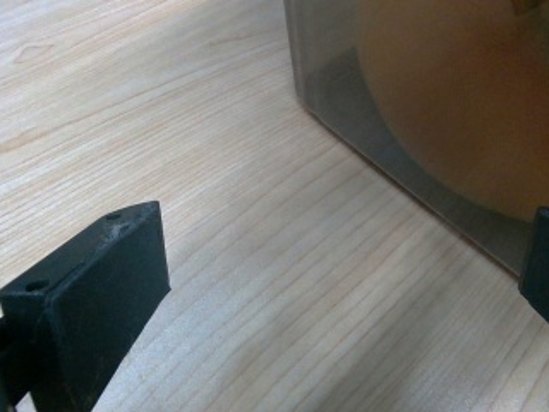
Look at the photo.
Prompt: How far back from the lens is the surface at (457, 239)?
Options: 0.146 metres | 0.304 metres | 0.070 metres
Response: 0.146 metres

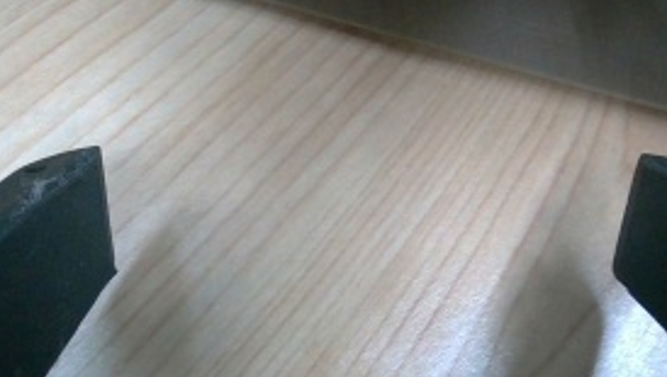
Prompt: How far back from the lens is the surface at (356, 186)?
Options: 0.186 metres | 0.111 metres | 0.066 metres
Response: 0.111 metres

